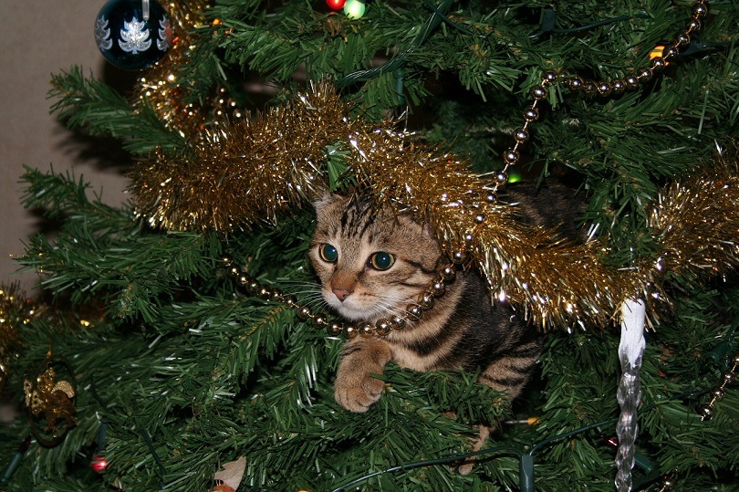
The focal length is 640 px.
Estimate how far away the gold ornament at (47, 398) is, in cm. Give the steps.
Edges: (48, 351), (70, 430)
Actual size ≈ 11.3 cm
Apparent size = √((70 - 48)² + (430 - 351)²) = 82 px
Distance = focal length × actual size / apparent size = 640 × 11.3 / 82 = 88.2 cm
